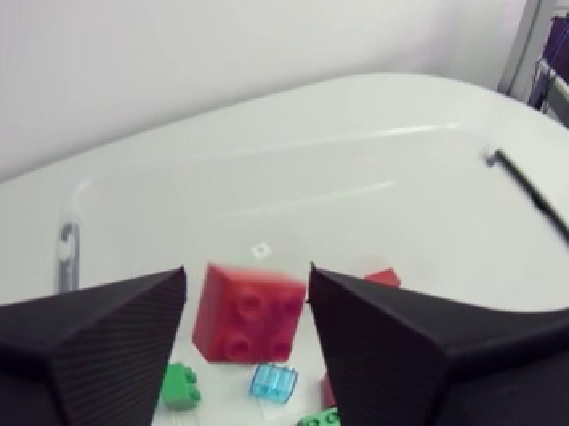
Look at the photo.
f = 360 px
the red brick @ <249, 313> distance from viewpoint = 10 centimeters
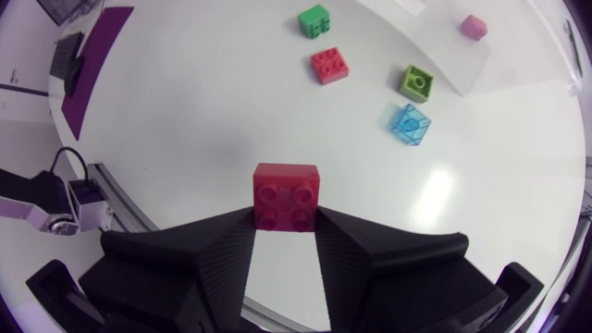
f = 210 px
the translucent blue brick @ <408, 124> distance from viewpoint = 19 centimeters
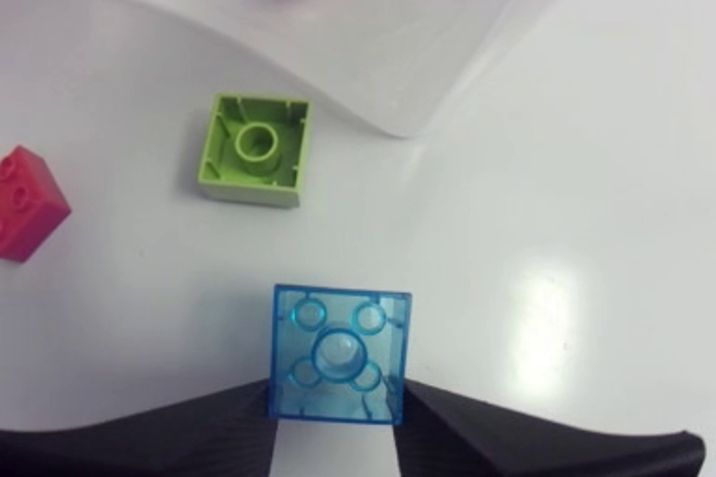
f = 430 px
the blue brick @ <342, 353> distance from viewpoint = 10 centimeters
